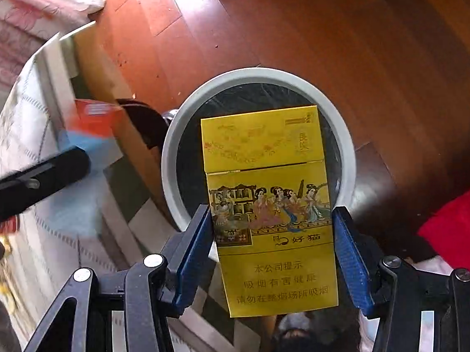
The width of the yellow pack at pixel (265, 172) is 0.048 meters.
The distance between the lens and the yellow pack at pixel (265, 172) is 0.099 meters.
